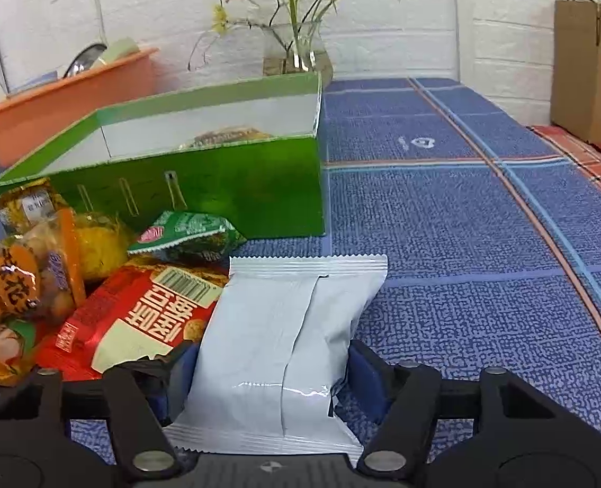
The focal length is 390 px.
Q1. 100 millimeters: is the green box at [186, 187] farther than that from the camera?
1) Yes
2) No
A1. 1)

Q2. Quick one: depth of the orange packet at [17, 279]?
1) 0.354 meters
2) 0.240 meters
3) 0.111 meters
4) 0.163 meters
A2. 4)

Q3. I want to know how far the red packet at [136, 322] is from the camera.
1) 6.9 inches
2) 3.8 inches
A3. 1)

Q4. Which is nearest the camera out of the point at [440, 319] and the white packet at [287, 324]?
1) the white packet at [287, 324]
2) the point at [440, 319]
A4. 1)

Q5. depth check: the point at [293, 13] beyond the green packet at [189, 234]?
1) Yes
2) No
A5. 1)

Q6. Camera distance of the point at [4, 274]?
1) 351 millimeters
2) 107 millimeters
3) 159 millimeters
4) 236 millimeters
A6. 3)

